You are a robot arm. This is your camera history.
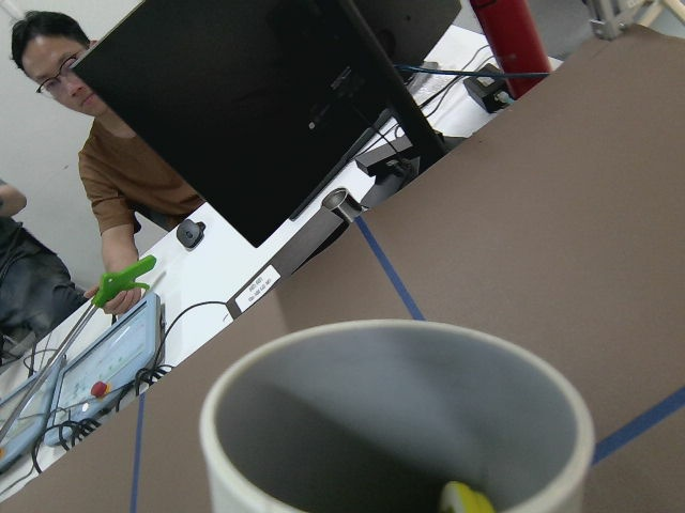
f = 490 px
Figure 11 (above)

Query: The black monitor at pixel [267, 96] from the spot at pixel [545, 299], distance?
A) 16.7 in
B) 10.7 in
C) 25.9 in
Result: A)
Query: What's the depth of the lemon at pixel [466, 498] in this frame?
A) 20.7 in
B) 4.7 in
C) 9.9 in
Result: B)
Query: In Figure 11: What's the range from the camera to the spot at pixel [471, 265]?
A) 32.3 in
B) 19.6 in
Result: B)
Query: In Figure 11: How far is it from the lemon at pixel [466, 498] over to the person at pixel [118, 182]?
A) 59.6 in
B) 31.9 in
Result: A)
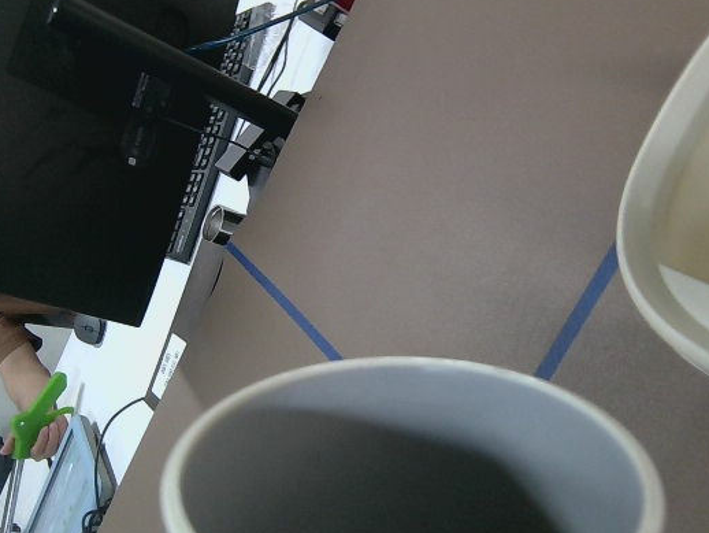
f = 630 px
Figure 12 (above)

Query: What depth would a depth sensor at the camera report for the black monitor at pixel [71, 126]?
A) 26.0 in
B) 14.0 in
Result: A)
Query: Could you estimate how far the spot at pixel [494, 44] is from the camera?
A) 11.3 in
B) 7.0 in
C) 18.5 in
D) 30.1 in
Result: C)
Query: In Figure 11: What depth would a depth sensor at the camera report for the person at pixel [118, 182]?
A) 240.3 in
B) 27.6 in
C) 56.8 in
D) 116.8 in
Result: C)
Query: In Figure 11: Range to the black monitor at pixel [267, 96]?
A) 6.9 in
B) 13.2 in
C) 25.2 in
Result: C)
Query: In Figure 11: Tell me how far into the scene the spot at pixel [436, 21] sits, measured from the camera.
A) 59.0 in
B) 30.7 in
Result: B)
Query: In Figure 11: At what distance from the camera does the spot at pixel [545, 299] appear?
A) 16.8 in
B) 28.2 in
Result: A)
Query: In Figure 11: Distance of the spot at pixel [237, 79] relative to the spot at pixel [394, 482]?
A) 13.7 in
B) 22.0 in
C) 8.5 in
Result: B)
